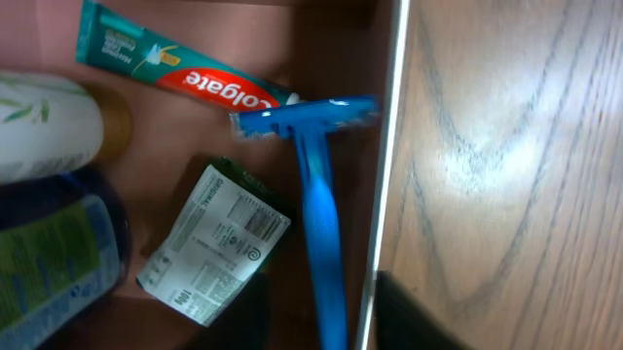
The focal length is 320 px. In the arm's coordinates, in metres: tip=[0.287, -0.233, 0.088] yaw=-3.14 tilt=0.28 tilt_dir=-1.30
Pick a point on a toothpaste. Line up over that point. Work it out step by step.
Toothpaste: pixel (120, 48)
Going straight down, the gripper lands at: (324, 202)
Gap right in the image ≈ -0.109 m
Gap up in the image ≈ 0.085 m
Image right, in the arm's axes = (cos(yaw), sin(yaw)) = (cos(-3.14), sin(-3.14)) = (-1.000, -0.002)
Image up, in the arm's axes = (-sin(yaw), cos(yaw)) = (0.002, -1.000)
Move = gap right × image right + gap up × image up = -0.109 × (-1.000, -0.002) + 0.085 × (0.002, -1.000) = (0.109, -0.085) m
Goal = tip + move = (0.287, -0.233) + (0.109, -0.085) = (0.396, -0.318) m
Length of the move = √(0.109² + (-0.085)²) = 0.138 m
Already lined up (within 0.02 m)? 0.138 ≥ 0.02, so no
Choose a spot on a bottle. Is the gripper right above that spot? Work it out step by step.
Bottle: pixel (65, 121)
Going straight down, the gripper lands at: (324, 202)
Gap right in the image ≈ -0.111 m
Gap up in the image ≈ 0.047 m
Image right, in the arm's axes = (cos(yaw), sin(yaw)) = (cos(-3.14), sin(-3.14)) = (-1.000, -0.002)
Image up, in the arm's axes = (-sin(yaw), cos(yaw)) = (0.002, -1.000)
Move = gap right × image right + gap up × image up = -0.111 × (-1.000, -0.002) + 0.047 × (0.002, -1.000) = (0.111, -0.047) m
Goal = tip + move = (0.287, -0.233) + (0.111, -0.047) = (0.398, -0.280) m
Length of the move = √(0.111² + (-0.047)²) = 0.121 m
Lined up (within 0.02 m)? 0.121 ≥ 0.02, so no
